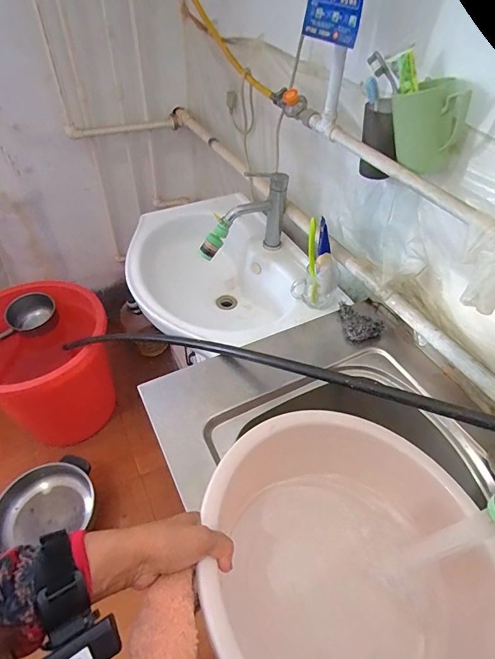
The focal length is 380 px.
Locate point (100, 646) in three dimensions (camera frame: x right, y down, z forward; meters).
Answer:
(-0.122, 0.264, 0.317)

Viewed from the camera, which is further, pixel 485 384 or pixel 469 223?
pixel 485 384

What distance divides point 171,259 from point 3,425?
1085 mm

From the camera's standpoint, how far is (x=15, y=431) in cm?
156.3

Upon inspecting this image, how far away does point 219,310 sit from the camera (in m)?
1.144

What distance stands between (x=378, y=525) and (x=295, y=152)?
0.854m

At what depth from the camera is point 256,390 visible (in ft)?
2.316

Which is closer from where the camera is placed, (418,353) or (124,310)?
(418,353)

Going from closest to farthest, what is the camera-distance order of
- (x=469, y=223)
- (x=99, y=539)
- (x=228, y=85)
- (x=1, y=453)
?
(x=99, y=539)
(x=469, y=223)
(x=228, y=85)
(x=1, y=453)

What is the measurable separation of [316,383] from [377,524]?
26.1cm

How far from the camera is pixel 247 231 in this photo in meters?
1.147

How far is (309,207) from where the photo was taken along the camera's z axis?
1011mm

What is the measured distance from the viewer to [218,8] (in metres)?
1.063

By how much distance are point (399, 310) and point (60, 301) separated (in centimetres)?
118.4

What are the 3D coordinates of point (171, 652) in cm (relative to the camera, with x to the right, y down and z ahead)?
(-6.1, 26.1, 30.9)

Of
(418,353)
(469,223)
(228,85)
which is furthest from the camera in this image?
(228,85)

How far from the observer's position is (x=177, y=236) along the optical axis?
3.734ft

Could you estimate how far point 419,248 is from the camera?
2.301 feet

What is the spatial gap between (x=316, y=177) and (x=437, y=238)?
0.399m

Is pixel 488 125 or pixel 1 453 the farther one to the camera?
pixel 1 453

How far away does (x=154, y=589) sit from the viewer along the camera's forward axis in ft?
1.150

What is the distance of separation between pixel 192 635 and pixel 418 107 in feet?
2.299

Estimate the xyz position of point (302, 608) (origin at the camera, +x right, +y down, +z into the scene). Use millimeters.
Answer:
(71, 356, 487)
